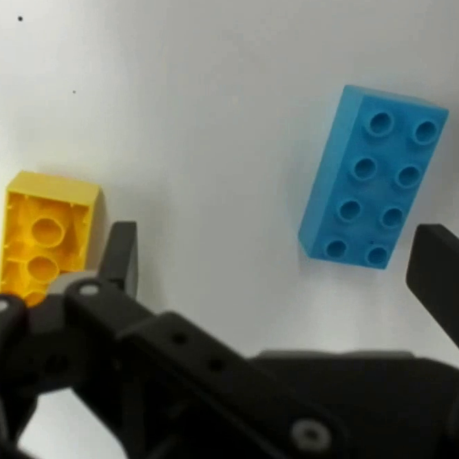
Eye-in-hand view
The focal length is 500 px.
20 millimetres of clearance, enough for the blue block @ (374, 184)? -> nope
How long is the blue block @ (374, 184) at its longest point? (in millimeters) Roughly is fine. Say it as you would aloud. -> sixty-one millimetres
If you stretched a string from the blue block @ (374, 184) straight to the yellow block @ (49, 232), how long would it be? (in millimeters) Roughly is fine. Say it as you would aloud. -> one hundred nineteen millimetres
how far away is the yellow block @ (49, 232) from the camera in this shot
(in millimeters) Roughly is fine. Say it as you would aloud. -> one hundred ninety millimetres
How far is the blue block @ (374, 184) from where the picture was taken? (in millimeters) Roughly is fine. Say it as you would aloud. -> one hundred seventy-seven millimetres
